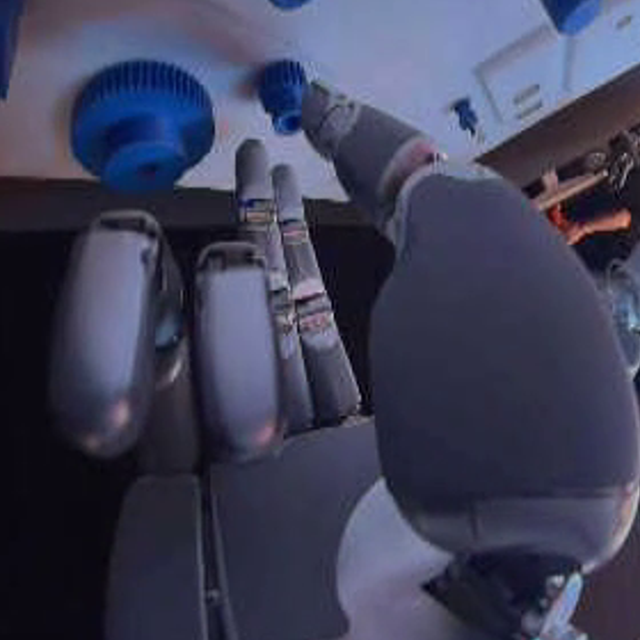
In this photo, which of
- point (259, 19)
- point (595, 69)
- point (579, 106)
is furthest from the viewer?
point (579, 106)

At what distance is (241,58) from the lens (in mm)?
97

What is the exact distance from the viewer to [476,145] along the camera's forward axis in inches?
9.75

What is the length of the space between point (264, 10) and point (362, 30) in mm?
42

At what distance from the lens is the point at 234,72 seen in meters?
0.103

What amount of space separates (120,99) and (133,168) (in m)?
0.025

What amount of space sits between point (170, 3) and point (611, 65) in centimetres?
31.9

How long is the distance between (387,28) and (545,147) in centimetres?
38.8

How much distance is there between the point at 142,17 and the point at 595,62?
0.293 m

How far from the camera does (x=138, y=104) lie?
8.9cm

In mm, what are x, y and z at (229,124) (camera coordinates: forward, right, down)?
(134, -46, -74)

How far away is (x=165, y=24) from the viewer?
0.238 feet

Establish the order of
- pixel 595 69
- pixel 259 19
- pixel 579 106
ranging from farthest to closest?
pixel 579 106
pixel 595 69
pixel 259 19

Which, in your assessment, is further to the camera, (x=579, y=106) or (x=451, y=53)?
(x=579, y=106)

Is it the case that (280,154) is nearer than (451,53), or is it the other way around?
(451,53)

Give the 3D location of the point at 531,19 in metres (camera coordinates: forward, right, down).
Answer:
(0.096, 0.104, -0.118)

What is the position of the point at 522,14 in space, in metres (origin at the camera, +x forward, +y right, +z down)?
(0.093, 0.095, -0.115)

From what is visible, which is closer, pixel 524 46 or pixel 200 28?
pixel 200 28

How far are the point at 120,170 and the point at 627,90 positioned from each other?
0.484 metres

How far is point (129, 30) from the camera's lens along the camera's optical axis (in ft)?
0.227

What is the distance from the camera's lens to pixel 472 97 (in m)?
0.166

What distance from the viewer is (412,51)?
111mm

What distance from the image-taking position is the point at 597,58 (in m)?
0.130
